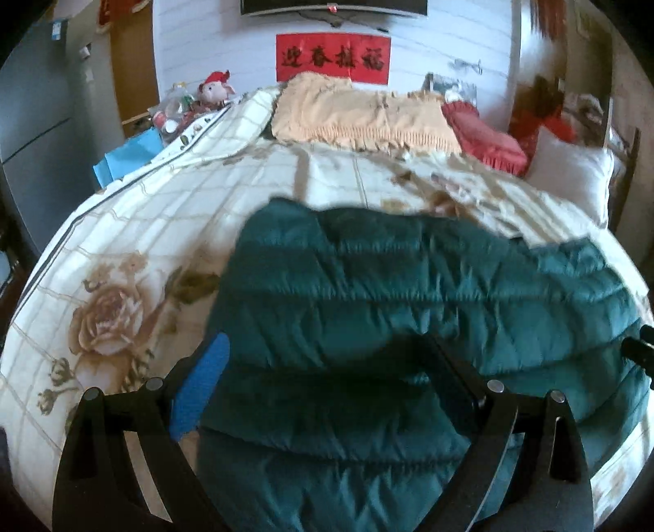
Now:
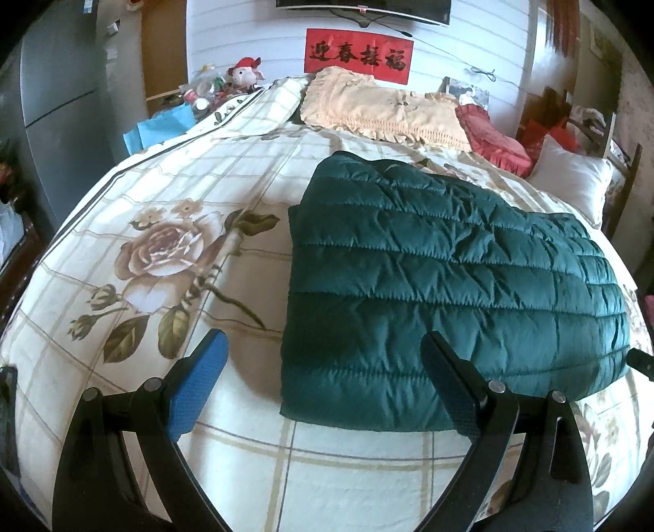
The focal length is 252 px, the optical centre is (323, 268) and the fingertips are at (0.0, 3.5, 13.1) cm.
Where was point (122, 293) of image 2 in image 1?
[73, 370]
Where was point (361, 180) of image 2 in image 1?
[296, 246]
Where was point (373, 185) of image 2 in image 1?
[310, 255]
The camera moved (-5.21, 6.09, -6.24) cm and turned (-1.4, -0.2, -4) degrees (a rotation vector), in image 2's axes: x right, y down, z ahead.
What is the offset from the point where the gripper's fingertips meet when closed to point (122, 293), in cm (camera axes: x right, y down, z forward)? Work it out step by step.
In image 1: (73, 370)
Lens distortion: too large to triangulate
Depth: about 22.1 cm
Right of the camera: about -23.2 cm
Down from the camera: about 2.9 cm
Offset = (right, down, depth) - fingertips = (-23.2, 2.9, 22.1) - (0.0, 3.5, 13.1) = (-23.2, -0.6, 9.0) cm
Between the fingers? no
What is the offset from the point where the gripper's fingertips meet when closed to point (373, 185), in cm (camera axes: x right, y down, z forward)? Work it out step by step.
In image 1: (310, 255)
Lens distortion: small
Without the rotation = (310, 255) rotated by (1.4, 0.2, 4) degrees = (312, 248)
Parallax in y = 248 - 185 = 63 px
Pixels from centre = 248 - 268 = -20 px
Depth = (focal length * move down - pixels from centre * move ahead) / parallax = (252 * 6.09 - (-20) * (-6.24)) / 63 = (1534.68 - 124.8) / 63 = 1409.88 / 63 = 22.4 cm
Right of the camera: about 4.6 cm
Down from the camera: about -7.8 cm
Offset = (right, down, depth) - fingertips = (4.6, -7.8, 22.4) - (0.0, 3.5, 13.1) = (4.6, -11.3, 9.3) cm
Between the fingers? no
